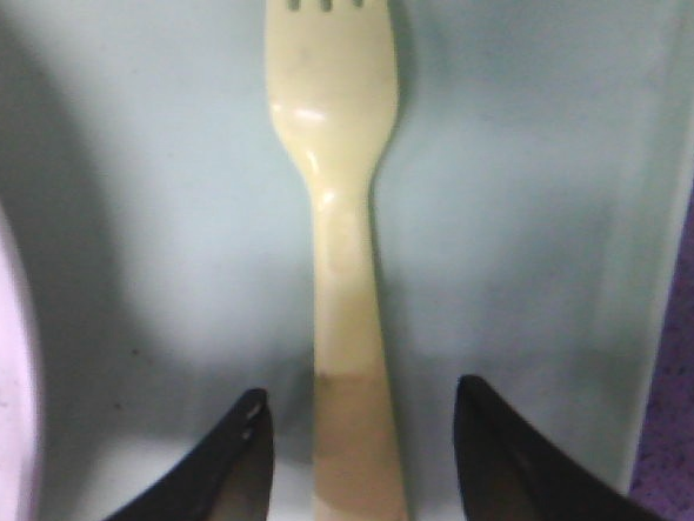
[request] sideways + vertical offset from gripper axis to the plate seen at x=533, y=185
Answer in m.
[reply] Right by 0.035 metres and up by 0.043 metres.
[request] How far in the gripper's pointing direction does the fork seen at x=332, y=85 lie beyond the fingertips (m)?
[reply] About 0.025 metres.
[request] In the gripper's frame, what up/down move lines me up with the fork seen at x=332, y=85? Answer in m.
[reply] Up by 0.064 metres.
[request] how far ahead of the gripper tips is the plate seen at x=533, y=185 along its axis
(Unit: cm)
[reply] About 2.7 centimetres.
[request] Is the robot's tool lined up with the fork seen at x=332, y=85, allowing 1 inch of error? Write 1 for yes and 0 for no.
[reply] 0
